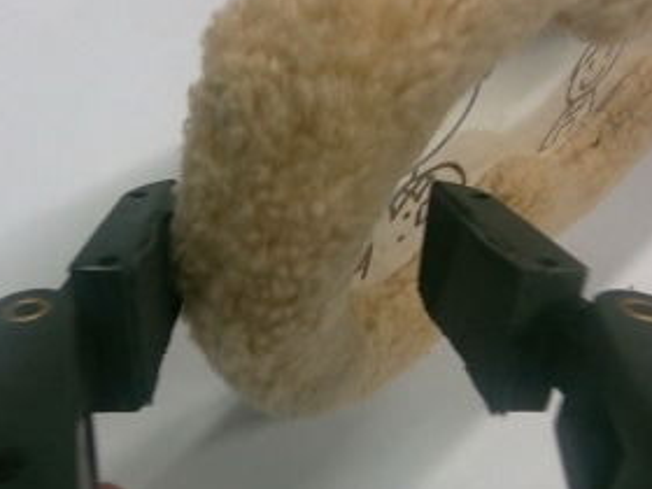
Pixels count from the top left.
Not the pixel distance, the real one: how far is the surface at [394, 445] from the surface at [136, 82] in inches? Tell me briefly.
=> roughly 6.3in
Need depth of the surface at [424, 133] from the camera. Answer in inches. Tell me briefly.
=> That's 3.2in.
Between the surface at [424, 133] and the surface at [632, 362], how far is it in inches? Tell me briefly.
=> Straight line: 1.7in.
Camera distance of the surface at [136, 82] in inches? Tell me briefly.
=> 7.5in or so.
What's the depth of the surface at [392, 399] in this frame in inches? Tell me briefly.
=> It's roughly 6.2in from the lens.
